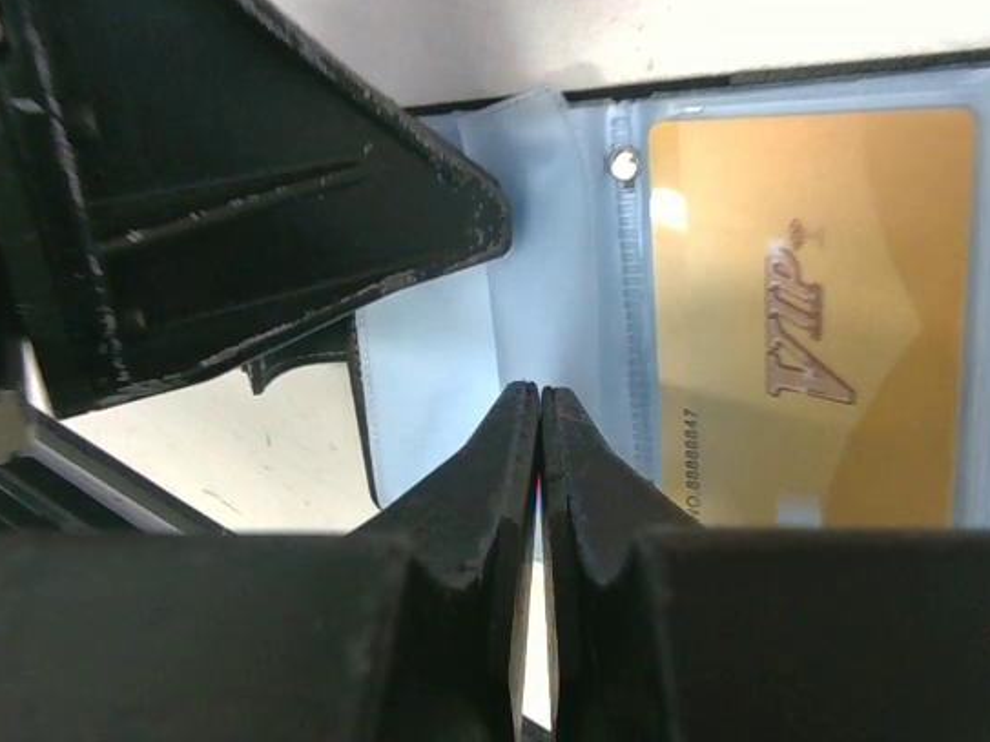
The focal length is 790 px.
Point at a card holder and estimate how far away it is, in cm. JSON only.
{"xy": [546, 318], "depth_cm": 16.9}
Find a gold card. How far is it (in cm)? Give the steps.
Pixel: (808, 205)
Edge pixels: (657, 318), (963, 318)
Apparent size = 963 - 657 = 306 px
True size ≈ 5.3 cm
Distance = focal length · true size / apparent size = 790 · 5.3 / 306 = 13.7 cm
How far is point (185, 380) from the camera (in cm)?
11.8
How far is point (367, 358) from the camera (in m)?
0.20
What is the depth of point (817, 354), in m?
0.14
